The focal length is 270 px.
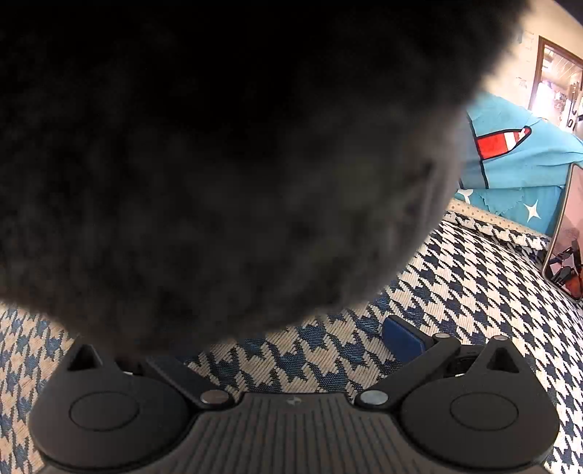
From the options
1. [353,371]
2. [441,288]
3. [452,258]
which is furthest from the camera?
[452,258]

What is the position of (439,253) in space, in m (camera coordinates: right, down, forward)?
(0.139, 0.000, 0.233)

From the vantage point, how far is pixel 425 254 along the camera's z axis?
0.232 metres

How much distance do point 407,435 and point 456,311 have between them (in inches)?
6.18

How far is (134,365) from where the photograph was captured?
72 millimetres

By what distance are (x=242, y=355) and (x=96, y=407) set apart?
93 mm

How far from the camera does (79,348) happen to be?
0.065m

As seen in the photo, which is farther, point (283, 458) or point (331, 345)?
point (331, 345)

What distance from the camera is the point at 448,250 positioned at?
9.29 inches

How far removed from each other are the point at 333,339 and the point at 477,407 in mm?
105

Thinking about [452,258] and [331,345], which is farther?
[452,258]

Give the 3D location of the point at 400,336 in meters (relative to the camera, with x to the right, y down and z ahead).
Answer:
(0.050, 0.038, 0.115)

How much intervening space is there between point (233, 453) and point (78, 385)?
0.145 ft

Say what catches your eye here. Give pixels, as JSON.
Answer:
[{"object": "garment", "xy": [218, 164]}, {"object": "doorway", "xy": [554, 80]}, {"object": "shiny flat panel", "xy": [568, 233]}]

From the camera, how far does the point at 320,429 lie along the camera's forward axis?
0.154 feet

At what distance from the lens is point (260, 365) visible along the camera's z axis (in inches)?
5.00

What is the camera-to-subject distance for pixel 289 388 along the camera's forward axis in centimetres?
11.7

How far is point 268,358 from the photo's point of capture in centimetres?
13.1
